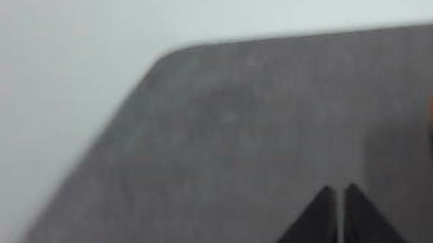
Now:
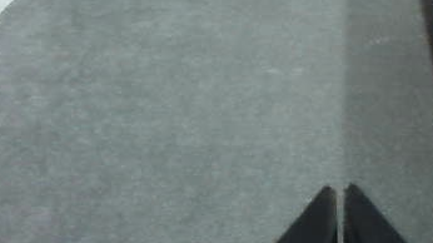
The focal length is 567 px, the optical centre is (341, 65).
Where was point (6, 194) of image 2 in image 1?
out of view
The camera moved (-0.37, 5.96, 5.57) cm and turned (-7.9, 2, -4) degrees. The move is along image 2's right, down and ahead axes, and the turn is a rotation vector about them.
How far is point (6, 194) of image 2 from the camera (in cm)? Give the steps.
In image 1: out of view, so can't triangulate
Estimated depth ≈ 28.6 cm
